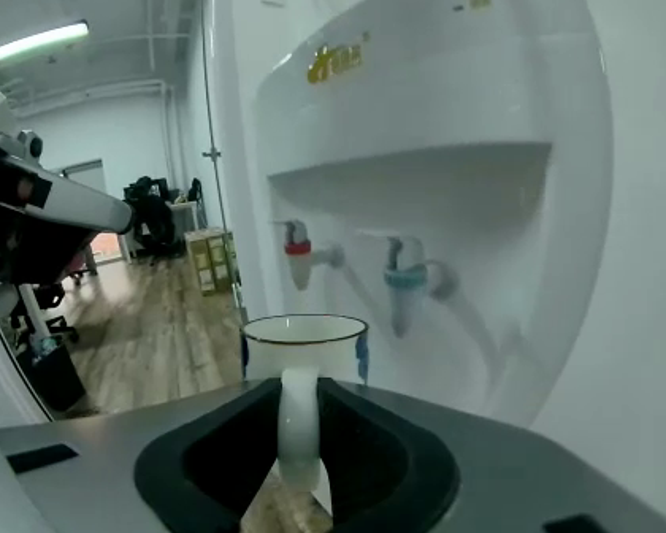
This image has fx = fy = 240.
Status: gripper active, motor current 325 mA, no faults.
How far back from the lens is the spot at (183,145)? Depth: 3.28 m.
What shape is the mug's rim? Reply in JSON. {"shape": "round"}
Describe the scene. A gripper with black fingers holds a white mug by its handle in front of a white water dispenser with one red-marked and one blue-marked tap. To the left is a room with a wood-look floor, white walls and a ceiling light. Office chairs and stacked boxes can be seen in the background.
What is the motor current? 325 mA
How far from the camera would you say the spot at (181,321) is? Roughly 1.37 m.
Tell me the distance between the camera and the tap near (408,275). The camera is 0.13 m from the tap near (408,275).
